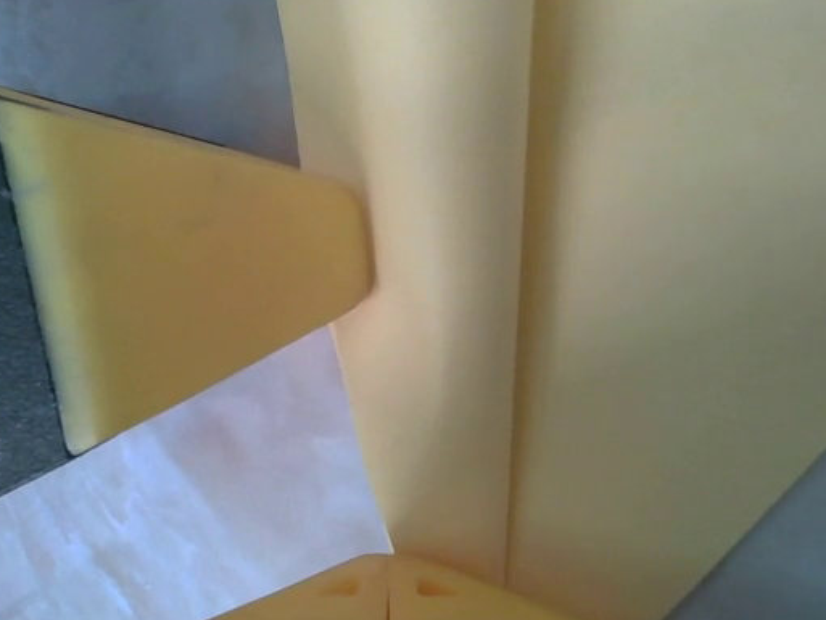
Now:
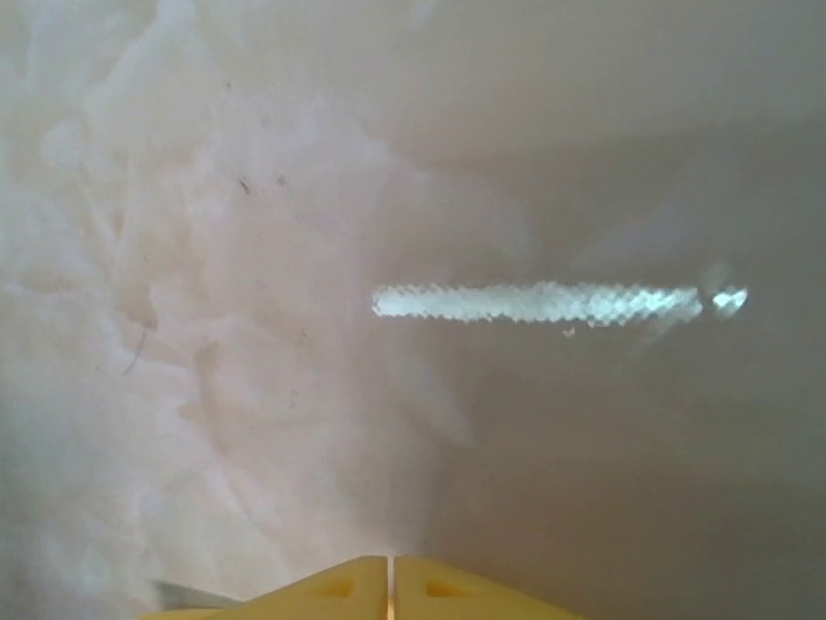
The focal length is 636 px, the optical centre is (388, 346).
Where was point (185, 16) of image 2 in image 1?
out of view
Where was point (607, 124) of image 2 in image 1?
out of view
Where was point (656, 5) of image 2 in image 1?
out of view
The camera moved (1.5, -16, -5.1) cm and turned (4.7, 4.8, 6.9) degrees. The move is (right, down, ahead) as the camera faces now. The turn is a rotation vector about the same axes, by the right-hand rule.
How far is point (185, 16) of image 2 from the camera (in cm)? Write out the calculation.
In image 1: out of view, so can't triangulate
Estimated depth: about 10.8 cm
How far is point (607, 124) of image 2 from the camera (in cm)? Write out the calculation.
In image 1: out of view, so can't triangulate
Estimated depth: about 7.5 cm
